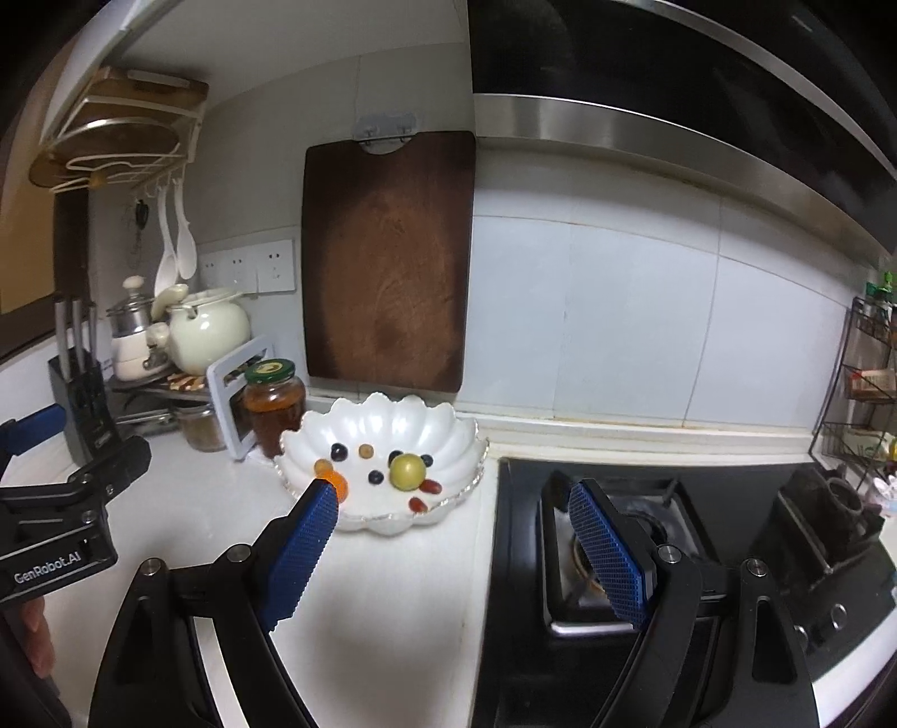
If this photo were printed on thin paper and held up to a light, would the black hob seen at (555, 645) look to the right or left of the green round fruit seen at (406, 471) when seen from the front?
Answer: Right.
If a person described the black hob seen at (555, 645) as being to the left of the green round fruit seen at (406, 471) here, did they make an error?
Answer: Yes.
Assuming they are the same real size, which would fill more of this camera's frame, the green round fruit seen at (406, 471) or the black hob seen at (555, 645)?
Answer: The black hob.
